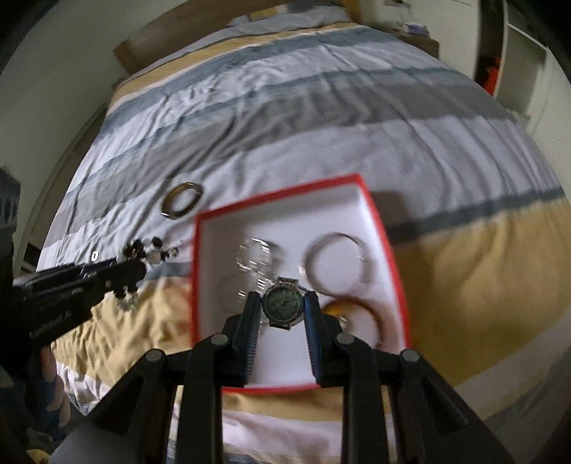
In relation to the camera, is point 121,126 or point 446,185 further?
point 121,126

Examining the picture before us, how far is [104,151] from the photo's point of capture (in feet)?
2.06

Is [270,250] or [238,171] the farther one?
[238,171]

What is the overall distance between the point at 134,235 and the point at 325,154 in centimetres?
35.1

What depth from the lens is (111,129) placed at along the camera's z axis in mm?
772

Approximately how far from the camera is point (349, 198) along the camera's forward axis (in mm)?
255

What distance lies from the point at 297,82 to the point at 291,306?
0.52 meters

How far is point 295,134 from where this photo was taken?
1.086 ft

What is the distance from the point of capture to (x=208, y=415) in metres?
0.04

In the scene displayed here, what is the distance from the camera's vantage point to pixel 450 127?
0.26 meters

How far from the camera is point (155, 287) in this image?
0.27 m

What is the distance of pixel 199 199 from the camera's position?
323mm

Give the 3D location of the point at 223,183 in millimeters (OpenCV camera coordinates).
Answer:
(-92, -88, 326)

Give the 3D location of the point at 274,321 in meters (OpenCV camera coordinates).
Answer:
(-0.004, 0.044, 0.114)

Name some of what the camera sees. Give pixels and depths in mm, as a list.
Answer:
- red box (378, 221): 199 mm
- watch (283, 303): 115 mm

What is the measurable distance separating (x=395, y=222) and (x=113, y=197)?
0.59m

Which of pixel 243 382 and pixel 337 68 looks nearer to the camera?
pixel 243 382

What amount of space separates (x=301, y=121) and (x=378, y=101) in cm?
16.1
